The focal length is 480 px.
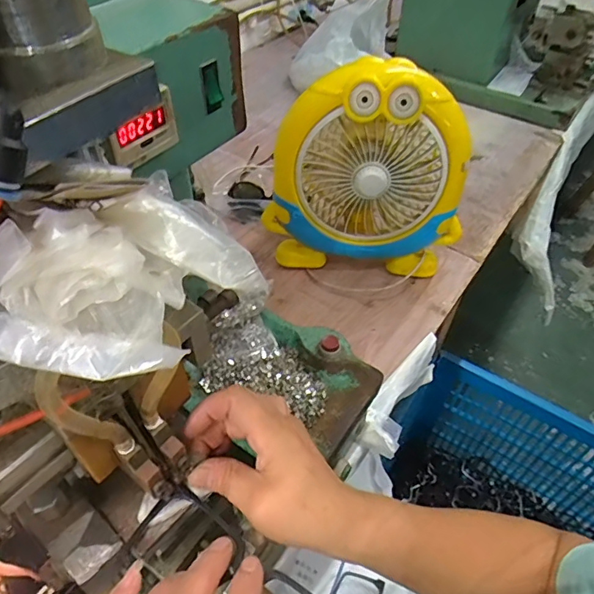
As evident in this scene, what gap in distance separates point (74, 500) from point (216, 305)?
14.4 cm

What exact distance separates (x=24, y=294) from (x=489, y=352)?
163.1 centimetres

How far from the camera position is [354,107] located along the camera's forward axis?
1.746 ft

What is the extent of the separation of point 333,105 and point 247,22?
0.90 metres

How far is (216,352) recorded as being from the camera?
1.658 ft

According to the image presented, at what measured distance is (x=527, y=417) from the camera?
100.5cm

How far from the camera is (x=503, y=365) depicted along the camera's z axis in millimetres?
1561

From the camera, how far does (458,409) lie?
1.10 metres

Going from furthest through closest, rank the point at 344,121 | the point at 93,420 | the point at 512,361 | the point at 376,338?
the point at 512,361
the point at 376,338
the point at 344,121
the point at 93,420

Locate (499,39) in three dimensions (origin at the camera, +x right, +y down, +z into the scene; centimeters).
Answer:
(41.0, -52.1, 96.9)

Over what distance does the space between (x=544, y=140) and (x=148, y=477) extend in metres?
1.02

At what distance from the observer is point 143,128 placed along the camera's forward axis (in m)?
0.27

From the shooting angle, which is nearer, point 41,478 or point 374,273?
point 41,478

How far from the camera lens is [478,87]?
1078mm

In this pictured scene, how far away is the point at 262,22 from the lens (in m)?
1.26

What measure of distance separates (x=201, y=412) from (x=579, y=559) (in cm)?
27.2

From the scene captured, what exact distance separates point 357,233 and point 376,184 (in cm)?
9.6

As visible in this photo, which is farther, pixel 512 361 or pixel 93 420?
pixel 512 361

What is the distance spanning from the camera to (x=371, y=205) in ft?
2.07

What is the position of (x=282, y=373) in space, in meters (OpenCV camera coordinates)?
(-0.015, 0.081, 0.508)

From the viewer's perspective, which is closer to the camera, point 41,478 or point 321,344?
point 41,478

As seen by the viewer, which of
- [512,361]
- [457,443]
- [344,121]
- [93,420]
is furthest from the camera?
[512,361]

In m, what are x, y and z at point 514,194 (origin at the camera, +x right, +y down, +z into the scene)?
(0.383, -0.181, 0.842)
